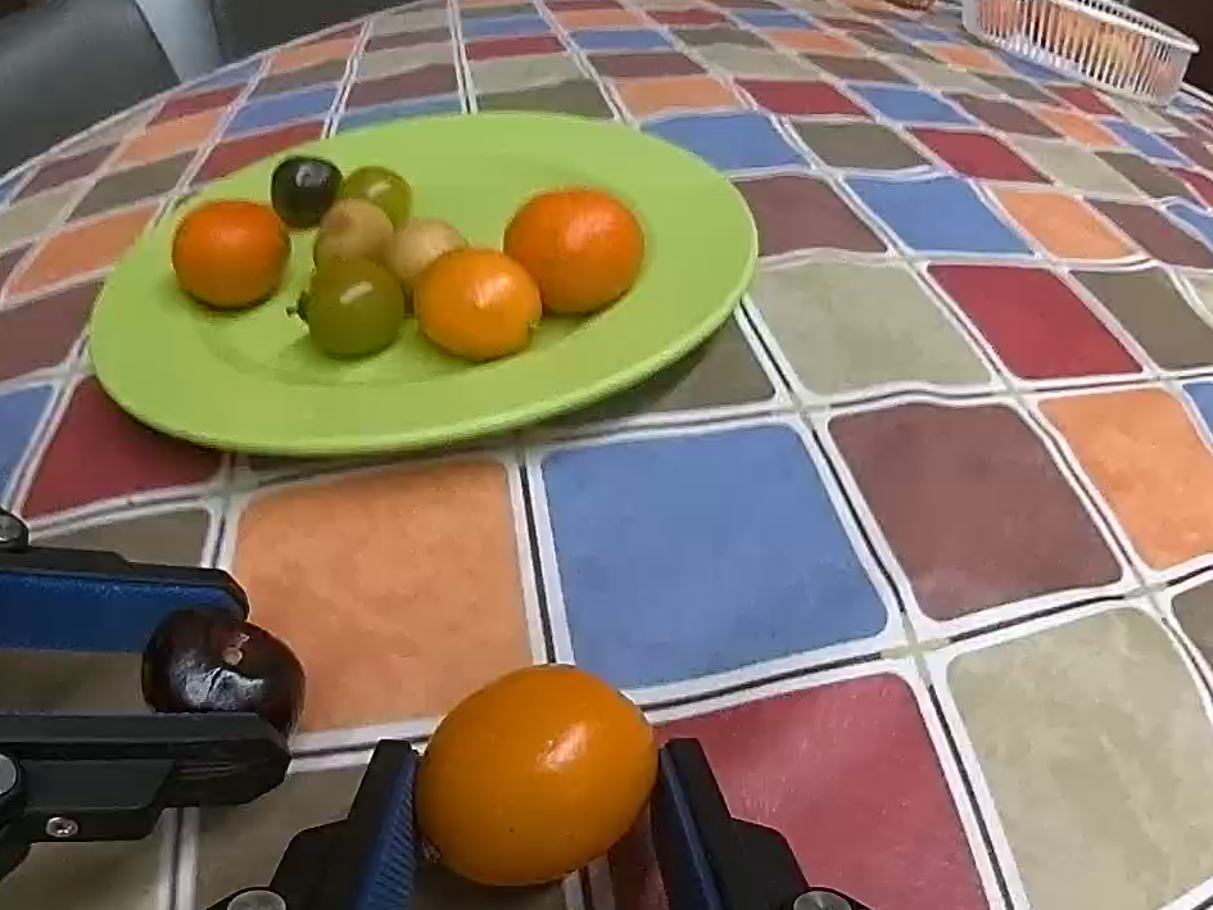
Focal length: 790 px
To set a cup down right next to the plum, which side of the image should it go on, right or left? left
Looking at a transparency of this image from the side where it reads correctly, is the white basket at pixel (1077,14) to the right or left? right
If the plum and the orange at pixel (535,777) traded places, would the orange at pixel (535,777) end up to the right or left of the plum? left
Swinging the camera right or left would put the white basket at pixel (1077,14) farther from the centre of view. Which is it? left
